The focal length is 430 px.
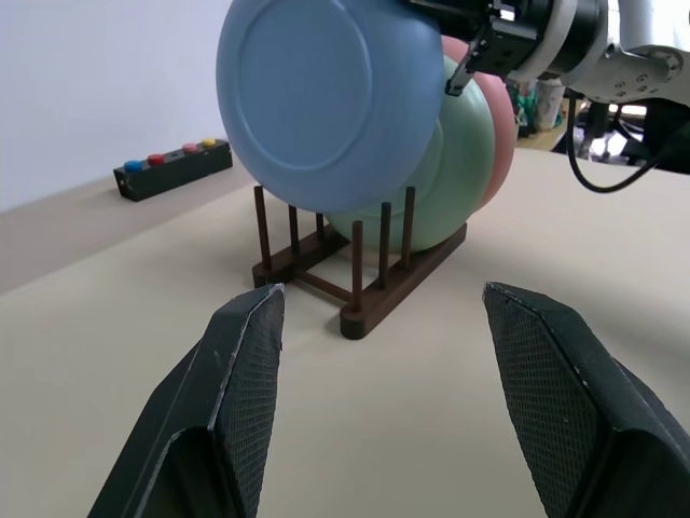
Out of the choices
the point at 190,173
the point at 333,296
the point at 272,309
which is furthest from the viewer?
the point at 190,173

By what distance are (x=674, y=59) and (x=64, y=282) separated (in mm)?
470

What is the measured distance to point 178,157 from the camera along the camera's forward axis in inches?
22.58

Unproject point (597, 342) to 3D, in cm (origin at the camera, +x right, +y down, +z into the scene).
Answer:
(4.2, 1.3, 7.0)

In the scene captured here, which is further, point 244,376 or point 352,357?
point 352,357

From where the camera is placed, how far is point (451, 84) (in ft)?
0.935

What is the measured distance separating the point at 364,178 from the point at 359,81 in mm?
59

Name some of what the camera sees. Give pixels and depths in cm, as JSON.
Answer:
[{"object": "green plate", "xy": [453, 162], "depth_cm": 33.5}]

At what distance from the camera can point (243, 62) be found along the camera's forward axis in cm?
26.5

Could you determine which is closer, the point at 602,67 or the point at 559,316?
the point at 559,316

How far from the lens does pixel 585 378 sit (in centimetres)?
6.3

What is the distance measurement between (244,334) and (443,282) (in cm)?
31.4

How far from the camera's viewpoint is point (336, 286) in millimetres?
366

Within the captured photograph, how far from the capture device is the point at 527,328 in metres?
0.079

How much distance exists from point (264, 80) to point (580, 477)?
0.262m

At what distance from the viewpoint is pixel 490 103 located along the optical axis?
33.1cm

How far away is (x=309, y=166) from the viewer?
276 mm

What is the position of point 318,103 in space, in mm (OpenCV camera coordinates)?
(-15, -96, 253)
